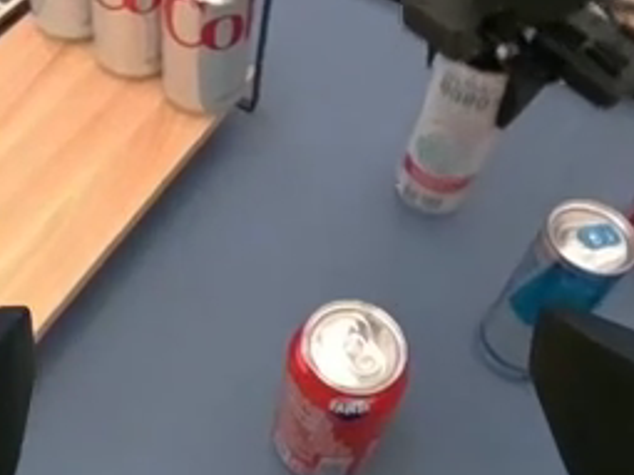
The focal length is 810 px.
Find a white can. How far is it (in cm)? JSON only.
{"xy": [453, 133], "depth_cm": 54.6}
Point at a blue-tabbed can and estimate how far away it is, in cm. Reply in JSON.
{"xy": [580, 257], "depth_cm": 45.4}
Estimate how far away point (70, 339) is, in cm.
55.2
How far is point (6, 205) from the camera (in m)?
0.565
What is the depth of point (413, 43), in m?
0.763
